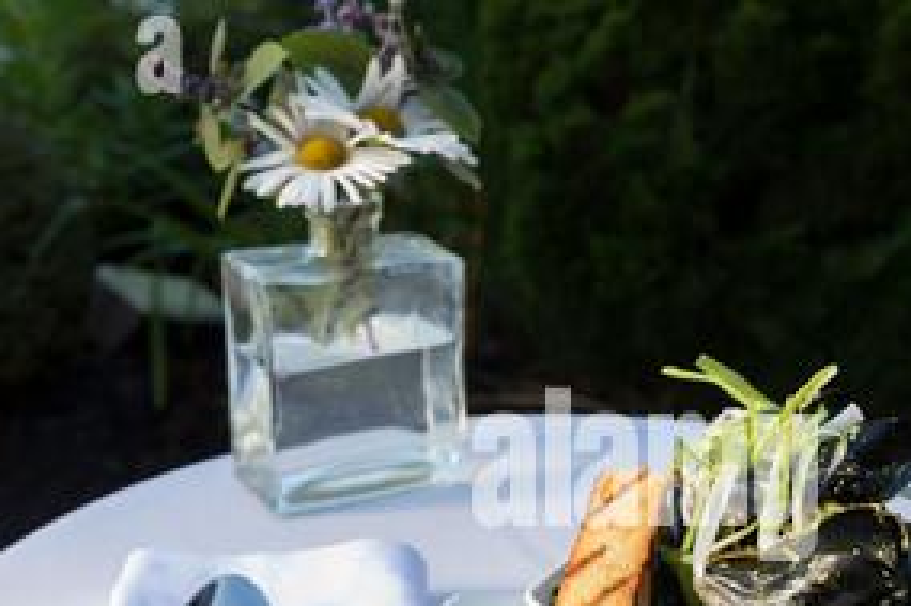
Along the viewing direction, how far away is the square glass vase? 119.2 centimeters from the camera.
